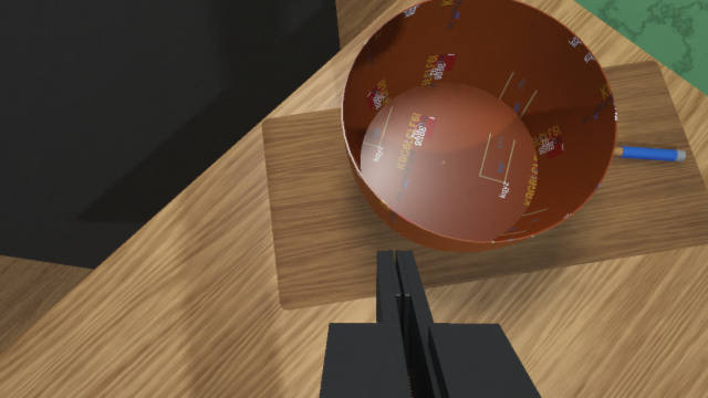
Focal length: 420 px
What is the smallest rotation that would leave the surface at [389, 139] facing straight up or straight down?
0°
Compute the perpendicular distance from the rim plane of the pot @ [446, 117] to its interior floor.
13 cm
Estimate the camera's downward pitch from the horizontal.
75°
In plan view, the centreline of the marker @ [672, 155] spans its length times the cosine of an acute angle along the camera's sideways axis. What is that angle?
5°
